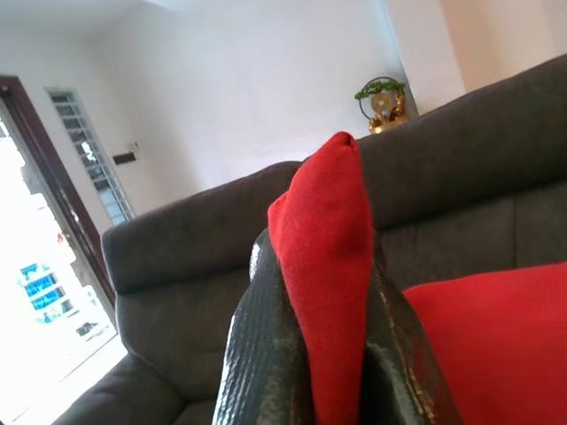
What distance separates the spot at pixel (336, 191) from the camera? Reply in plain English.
The distance between the lens and the spot at pixel (336, 191) is 60 mm.
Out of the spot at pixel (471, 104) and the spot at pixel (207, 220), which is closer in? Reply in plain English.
Between the spot at pixel (471, 104) and the spot at pixel (207, 220), the lens is nearest to the spot at pixel (471, 104).
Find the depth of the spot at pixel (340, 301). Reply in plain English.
The spot at pixel (340, 301) has a depth from the camera of 56 mm.
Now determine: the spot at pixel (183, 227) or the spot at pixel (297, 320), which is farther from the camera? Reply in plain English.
Of the spot at pixel (183, 227) and the spot at pixel (297, 320), the camera is farther from the spot at pixel (183, 227).
